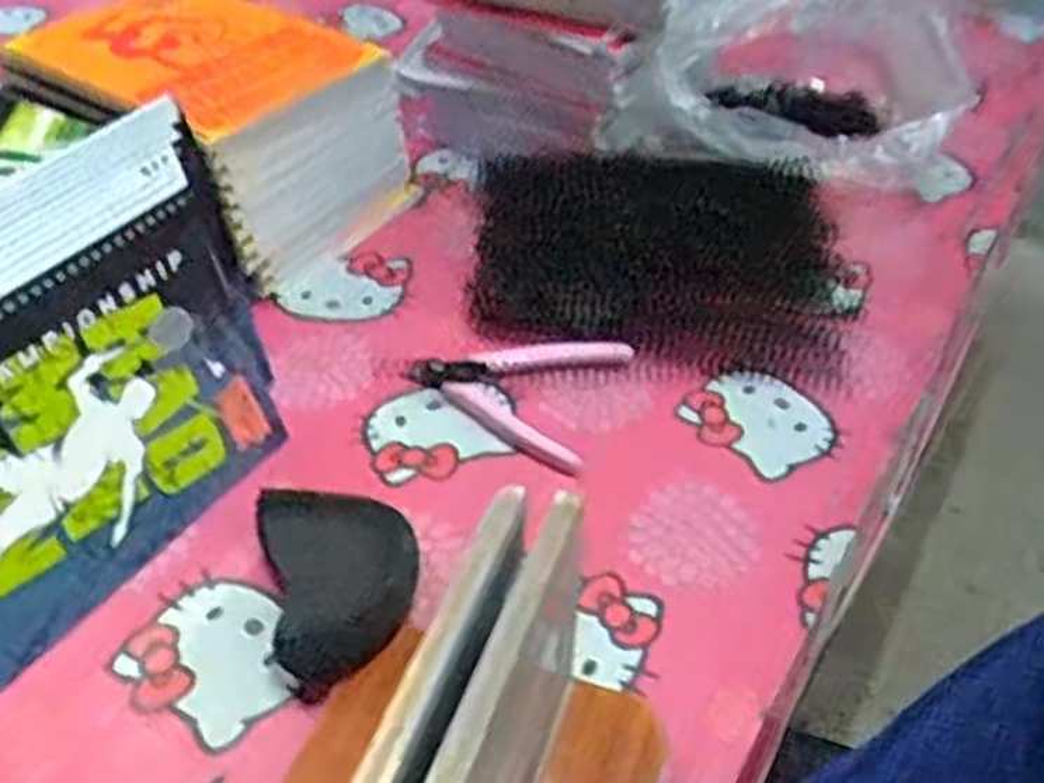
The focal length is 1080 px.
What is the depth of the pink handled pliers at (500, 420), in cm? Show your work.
Edges: (414, 363), (629, 361)
True size across the line of sight ≈ 11.9 cm
Size in the image = √((629 - 414)² + (363 - 361)²) = 215 px
Depth = focal length · true size / size in the image = 1080 · 11.9 / 215 = 59.8 cm
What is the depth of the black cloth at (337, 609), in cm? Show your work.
Edges: (316, 490), (316, 702)
True size across the line of sight ≈ 9.7 cm
Size in the image = 702 - 490 = 212 px
Depth = focal length · true size / size in the image = 1080 · 9.7 / 212 = 49.4 cm
